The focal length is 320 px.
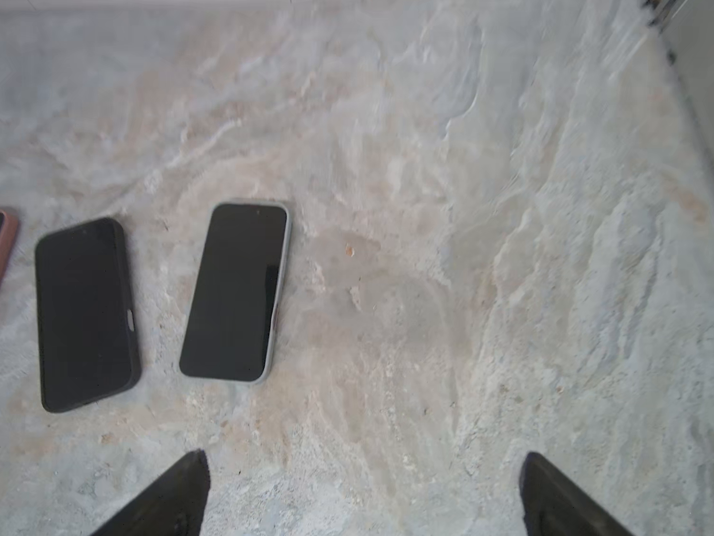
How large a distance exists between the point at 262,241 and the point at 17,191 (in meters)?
0.261

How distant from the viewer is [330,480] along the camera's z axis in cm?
23.1

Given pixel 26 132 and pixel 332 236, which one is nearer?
pixel 332 236

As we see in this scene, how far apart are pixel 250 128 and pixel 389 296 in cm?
22.1

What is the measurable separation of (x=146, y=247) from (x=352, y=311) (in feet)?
0.658

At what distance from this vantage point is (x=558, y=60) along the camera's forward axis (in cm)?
36.5

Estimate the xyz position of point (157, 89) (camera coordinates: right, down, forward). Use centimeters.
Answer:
(-21.9, -18.2, 36.5)

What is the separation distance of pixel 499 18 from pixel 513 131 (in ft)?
0.490

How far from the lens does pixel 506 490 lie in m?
0.226

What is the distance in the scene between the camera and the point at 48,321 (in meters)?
0.267

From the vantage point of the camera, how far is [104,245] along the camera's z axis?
0.288m

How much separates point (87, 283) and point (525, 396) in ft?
1.238

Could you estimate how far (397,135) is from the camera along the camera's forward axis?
1.102 feet

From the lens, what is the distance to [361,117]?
1.132 feet

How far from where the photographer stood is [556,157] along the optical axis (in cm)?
32.3

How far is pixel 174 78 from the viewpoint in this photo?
0.370 metres

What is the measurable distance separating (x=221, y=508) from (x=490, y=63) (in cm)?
46.8

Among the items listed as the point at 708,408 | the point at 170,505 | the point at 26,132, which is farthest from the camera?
the point at 26,132

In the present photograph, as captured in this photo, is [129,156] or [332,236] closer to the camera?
[332,236]

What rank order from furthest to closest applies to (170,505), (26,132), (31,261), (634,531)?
(26,132) > (31,261) > (634,531) > (170,505)

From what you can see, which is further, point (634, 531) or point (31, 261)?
point (31, 261)

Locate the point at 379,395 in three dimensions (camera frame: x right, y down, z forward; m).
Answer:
(0.018, 0.096, 0.251)

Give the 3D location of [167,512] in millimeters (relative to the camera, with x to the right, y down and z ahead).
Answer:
(-44, 53, 70)
